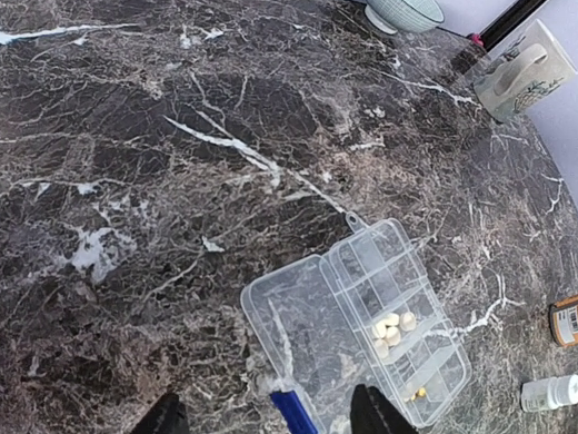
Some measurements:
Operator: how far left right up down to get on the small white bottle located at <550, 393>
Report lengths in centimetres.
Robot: right by 23.7 centimetres, down by 14.8 centimetres
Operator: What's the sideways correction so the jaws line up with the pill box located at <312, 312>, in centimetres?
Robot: right by 2.5 centimetres
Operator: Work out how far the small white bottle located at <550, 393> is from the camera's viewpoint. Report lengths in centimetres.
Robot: approximately 22.8 centimetres
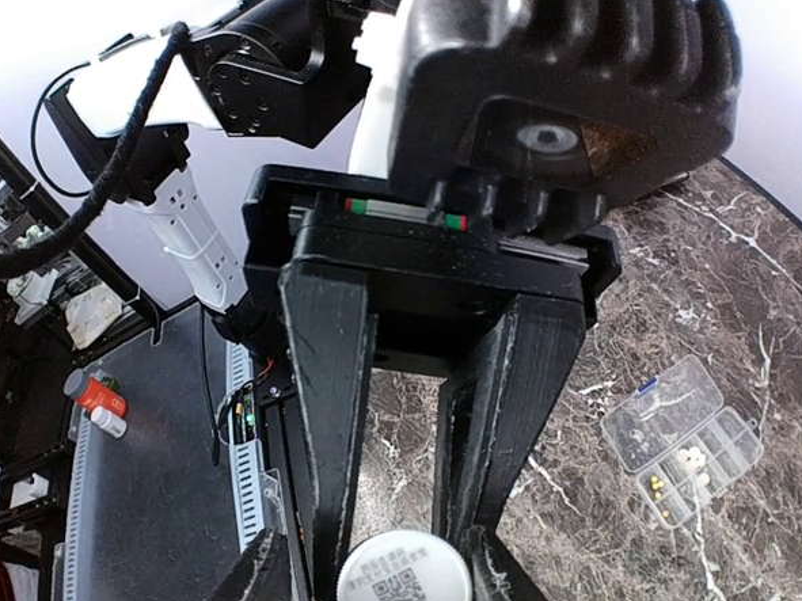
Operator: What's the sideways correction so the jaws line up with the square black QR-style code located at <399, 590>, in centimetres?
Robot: right by 0.5 centimetres
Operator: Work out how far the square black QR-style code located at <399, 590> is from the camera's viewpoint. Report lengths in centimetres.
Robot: approximately 7.5 centimetres
